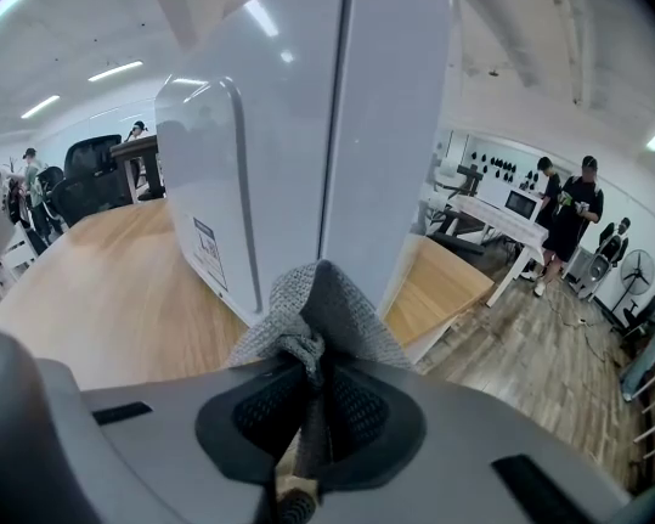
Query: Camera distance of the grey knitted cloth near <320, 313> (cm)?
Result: 9.2
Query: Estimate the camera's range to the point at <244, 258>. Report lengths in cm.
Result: 12.6
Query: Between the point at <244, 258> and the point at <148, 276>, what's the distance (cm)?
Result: 26.4
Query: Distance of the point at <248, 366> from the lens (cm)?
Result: 7.4
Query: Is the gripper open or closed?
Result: The gripper is closed around a piece of grey fabric.
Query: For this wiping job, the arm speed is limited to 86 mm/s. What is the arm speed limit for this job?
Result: 86 mm/s
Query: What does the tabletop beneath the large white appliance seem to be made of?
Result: Light-coloured wood
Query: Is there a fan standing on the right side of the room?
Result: Yes, there is.
